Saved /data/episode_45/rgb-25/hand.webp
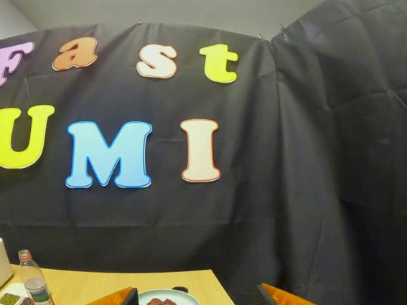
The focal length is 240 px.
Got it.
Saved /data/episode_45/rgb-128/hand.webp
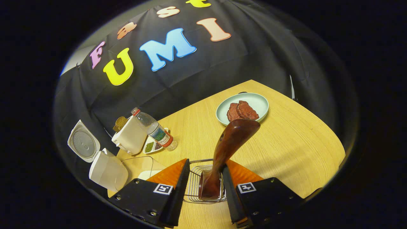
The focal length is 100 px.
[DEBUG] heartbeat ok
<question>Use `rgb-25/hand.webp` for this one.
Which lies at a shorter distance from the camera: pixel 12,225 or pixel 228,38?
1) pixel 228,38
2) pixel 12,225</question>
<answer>2</answer>
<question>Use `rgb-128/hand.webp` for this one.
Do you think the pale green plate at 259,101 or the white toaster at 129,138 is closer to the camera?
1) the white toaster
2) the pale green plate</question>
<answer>2</answer>
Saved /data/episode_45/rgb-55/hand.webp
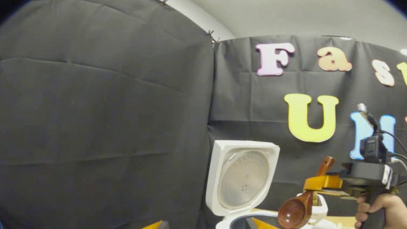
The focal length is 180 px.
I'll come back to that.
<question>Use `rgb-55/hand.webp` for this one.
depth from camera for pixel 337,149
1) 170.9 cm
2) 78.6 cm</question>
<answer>2</answer>
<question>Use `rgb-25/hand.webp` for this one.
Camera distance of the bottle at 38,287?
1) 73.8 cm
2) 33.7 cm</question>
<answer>2</answer>
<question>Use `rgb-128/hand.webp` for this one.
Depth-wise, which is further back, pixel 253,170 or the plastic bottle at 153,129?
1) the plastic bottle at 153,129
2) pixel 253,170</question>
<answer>1</answer>
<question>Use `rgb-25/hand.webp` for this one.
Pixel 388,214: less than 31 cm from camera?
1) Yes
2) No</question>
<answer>2</answer>
